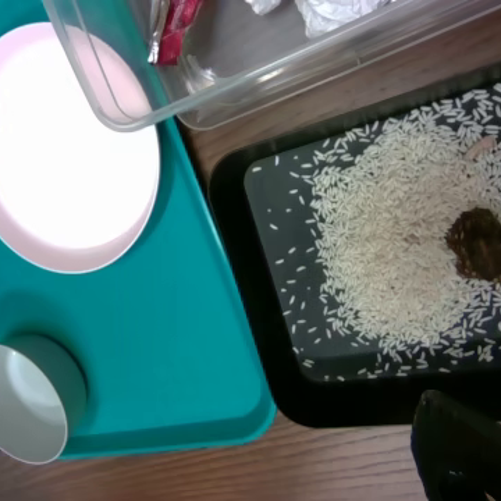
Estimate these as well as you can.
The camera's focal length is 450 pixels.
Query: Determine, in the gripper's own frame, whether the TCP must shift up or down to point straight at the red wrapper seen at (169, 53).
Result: up
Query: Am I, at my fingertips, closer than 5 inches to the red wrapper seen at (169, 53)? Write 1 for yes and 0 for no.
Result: 0
